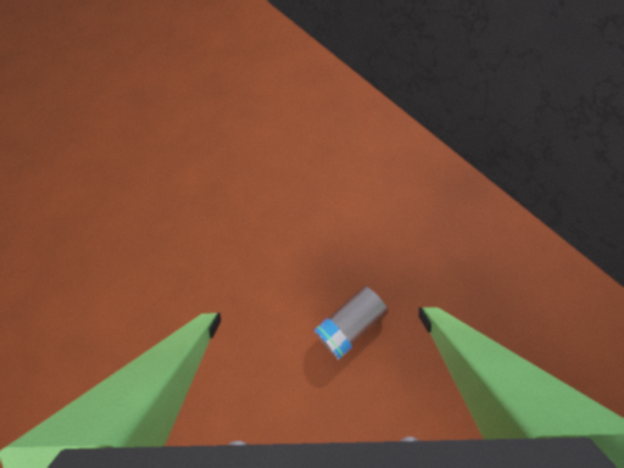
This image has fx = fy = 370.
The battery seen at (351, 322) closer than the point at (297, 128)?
Yes

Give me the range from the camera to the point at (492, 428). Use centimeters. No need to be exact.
The camera is 10 centimeters from the point at (492, 428).

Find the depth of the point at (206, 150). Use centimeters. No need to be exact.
49 centimeters from the camera.

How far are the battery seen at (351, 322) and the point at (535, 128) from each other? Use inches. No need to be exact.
They're about 23 inches apart.

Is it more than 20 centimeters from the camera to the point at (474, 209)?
Yes

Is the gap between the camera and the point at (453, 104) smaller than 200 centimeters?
Yes

